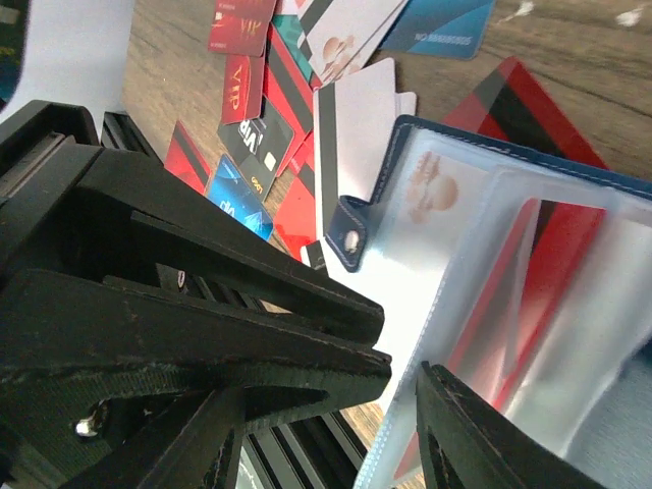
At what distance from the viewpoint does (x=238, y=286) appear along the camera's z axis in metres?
0.093

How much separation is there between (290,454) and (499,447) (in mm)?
217

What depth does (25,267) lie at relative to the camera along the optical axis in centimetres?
6.9

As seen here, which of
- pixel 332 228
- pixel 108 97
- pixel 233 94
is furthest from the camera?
pixel 108 97

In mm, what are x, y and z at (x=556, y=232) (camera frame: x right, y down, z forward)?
(64, -3, 109)

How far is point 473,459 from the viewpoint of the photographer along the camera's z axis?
6.4 centimetres

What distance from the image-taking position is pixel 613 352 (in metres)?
0.113

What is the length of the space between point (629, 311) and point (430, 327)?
0.067 meters

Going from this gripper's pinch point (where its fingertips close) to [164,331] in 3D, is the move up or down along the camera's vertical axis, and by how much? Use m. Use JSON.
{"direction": "up", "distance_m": 0.019}

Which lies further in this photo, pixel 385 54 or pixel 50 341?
pixel 385 54

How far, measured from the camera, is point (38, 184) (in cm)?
7.7

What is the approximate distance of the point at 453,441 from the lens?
0.072 m

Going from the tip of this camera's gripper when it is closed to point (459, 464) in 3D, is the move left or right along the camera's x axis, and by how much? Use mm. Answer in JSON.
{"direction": "right", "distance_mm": 23}

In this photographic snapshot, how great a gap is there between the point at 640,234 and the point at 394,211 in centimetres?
7.5

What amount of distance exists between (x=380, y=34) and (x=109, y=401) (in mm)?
179

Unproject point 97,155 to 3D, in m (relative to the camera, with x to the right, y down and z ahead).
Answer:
(-0.050, -0.020, 0.087)

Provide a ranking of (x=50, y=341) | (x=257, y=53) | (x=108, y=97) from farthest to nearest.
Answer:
1. (x=108, y=97)
2. (x=257, y=53)
3. (x=50, y=341)

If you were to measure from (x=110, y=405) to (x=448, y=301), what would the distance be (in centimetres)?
7.4

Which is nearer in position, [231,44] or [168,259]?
[168,259]

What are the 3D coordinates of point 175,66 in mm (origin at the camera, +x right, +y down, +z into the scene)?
(-136, -163, 361)

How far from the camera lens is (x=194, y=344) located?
7.0cm

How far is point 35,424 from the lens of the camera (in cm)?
6.3

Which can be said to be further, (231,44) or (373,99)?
(231,44)

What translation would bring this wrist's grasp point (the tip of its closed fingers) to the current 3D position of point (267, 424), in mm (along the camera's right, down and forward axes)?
(-15, 9, 1)

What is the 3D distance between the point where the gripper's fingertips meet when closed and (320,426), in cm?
15.3

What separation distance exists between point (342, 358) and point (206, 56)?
1.001 feet

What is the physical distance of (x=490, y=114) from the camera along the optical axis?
0.483ft
